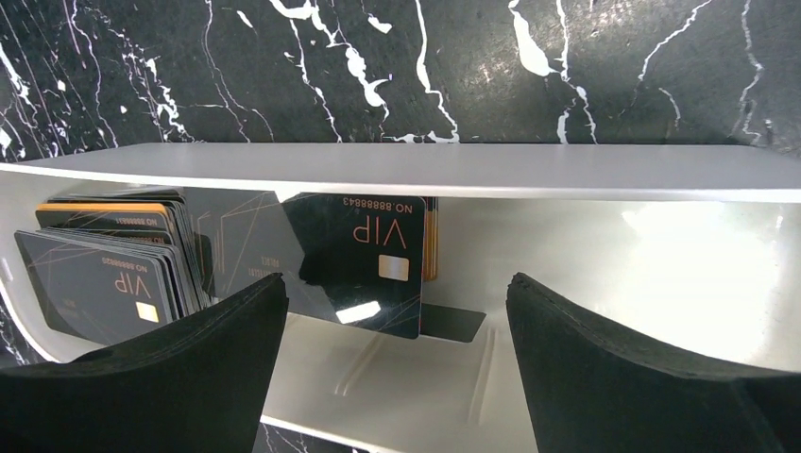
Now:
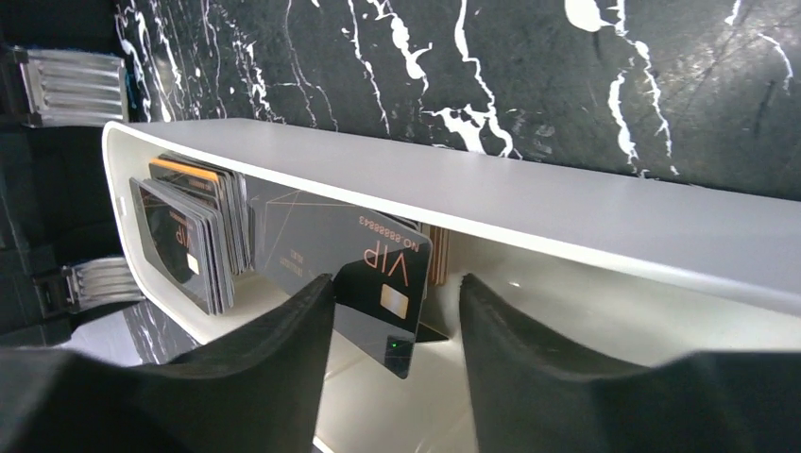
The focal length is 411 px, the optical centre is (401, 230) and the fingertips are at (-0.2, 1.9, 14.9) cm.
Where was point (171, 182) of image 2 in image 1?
[81, 228]
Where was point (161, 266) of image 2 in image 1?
[88, 329]
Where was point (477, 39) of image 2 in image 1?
[439, 74]
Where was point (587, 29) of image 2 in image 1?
[538, 74]
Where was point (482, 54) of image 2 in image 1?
[444, 87]
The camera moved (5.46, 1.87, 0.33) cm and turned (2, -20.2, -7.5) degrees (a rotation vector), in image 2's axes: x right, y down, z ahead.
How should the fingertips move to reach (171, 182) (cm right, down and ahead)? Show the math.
Match in image 1: (81, 228)
Lens distortion: small
With the camera's turn undone = (81, 228) rotated by (-2, 20.2, 7.5) degrees = (271, 215)
Parallax in x = 271 - 171 = 100 px
Pixels from centre = 271 - 401 = -130 px
Depth = (focal length × move right - pixels from centre × move ahead) / parallax = (411 × 5.46 - (-130) × 0.33) / 100 = (2244.06 - (-42.9)) / 100 = 2286.96 / 100 = 22.9 cm
Right of the camera = (x - centre x) × depth / focal length = (171 - 401) × 22.9 / 411 = -12.8 cm
Down from the camera = (y - centre y) × depth / focal length = (182 - 230) × 22.9 / 411 = -2.7 cm
From the fingertips = (right, down, depth) - fingertips = (-12.8, -2.7, 22.9) - (-0.2, 1.9, 14.9) = (-12.6, -4.6, 8.0) cm
Would the fingertips close on that exact spot? no
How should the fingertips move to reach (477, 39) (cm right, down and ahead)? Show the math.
Match in image 1: (439, 74)
Lens distortion: small
With the camera's turn undone = (439, 74) rotated by (-2, 20.2, 7.5) degrees = (617, 91)
Parallax in x = 617 - 477 = 140 px
Pixels from centre = 617 - 401 = 216 px
Depth = (focal length × move right - pixels from centre × move ahead) / parallax = (411 × 5.46 - 216 × 0.33) / 140 = (2244.06 - 71.28) / 140 = 2172.78 / 140 = 15.5 cm
Right of the camera = (x - centre x) × depth / focal length = (477 - 401) × 15.5 / 411 = 2.9 cm
Down from the camera = (y - centre y) × depth / focal length = (39 - 230) × 15.5 / 411 = -7.2 cm
From the fingertips = (right, down, depth) - fingertips = (2.9, -7.2, 15.5) - (-0.2, 1.9, 14.9) = (3.1, -9.1, 0.6) cm
Would the fingertips close on that exact spot? no
